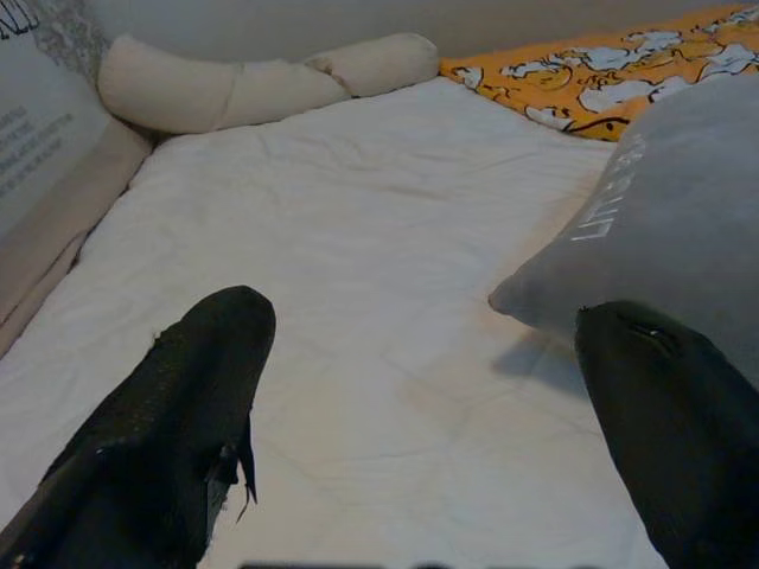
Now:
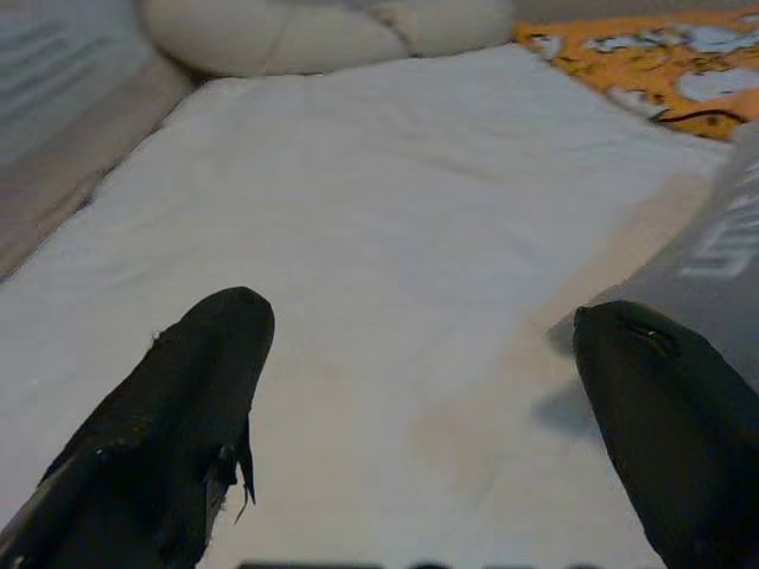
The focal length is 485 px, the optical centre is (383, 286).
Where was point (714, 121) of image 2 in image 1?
[611, 127]
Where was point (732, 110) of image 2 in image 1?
[623, 116]
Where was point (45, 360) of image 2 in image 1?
[71, 396]
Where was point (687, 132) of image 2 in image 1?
[592, 138]
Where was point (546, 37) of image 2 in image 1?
[467, 69]
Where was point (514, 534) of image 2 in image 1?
[482, 457]
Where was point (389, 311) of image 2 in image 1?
[363, 313]
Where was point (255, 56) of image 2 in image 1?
[208, 113]
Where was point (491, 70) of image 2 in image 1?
[423, 103]
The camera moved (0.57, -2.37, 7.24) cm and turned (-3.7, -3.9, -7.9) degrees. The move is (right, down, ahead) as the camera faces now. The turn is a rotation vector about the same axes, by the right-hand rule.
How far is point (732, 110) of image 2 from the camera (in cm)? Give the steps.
Match in image 1: (623, 116)
Lens distortion: small
Corrected for the turn = (623, 116) rotated by (3.7, 3.9, 7.9) degrees = (697, 112)
Disparity in x = 697 - 732 = -35 px
Pixels from centre = 697 - 383 = 314 px
Depth = (focal length * move right - pixels from centre * move ahead) / disparity = (485 * 0.57 - 314 * 7.24) / (-35) = (276.45 - 2273.36) / (-35) = -1996.91 / (-35) = 57.1 cm
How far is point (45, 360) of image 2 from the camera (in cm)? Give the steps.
Match in image 1: (71, 396)
Lens distortion: small
Corrected for the turn = (71, 396) rotated by (3.7, 3.9, 7.9) degrees = (109, 321)
Disparity in x = 109 - 45 = 64 px
Pixels from centre = 109 - 383 = -274 px
Depth = (focal length * move right - pixels from centre * move ahead) / disparity = (485 * 0.57 - (-274) * 7.24) / 64 = (276.45 - (-1983.76)) / 64 = 2260.21 / 64 = 35.3 cm
